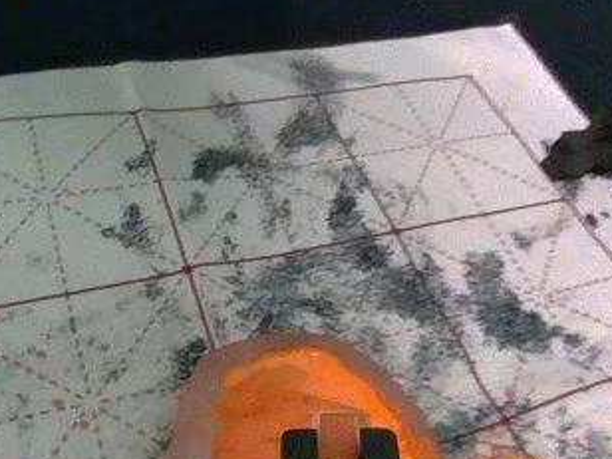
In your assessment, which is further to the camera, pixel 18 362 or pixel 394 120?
pixel 394 120

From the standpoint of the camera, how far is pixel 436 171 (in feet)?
1.285

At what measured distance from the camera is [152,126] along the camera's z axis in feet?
1.243

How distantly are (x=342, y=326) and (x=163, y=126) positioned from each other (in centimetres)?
13.7

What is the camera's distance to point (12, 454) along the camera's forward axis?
26.3cm

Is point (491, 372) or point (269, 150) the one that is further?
point (269, 150)

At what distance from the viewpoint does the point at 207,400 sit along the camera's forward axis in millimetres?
273

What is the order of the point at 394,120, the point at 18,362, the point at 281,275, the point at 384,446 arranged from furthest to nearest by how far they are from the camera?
the point at 394,120 > the point at 281,275 > the point at 18,362 > the point at 384,446

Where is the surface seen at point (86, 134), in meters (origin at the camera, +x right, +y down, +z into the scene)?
(-0.103, -0.045, 0.365)

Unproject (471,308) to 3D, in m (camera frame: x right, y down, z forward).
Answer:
(0.071, 0.034, 0.338)

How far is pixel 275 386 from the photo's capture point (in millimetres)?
282

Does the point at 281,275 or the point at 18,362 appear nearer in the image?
the point at 18,362

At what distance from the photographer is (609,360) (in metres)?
0.326

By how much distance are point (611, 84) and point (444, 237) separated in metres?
0.184

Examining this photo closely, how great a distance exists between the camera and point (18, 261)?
0.315m

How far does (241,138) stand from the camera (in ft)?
1.268

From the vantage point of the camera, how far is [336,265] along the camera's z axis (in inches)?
13.48

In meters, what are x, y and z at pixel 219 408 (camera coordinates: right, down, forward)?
(-0.030, 0.061, 0.271)

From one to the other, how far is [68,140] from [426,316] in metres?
0.181

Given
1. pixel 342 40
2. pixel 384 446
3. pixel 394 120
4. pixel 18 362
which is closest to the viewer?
pixel 384 446

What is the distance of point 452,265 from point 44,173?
0.611 feet

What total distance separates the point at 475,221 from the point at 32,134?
21.2 cm
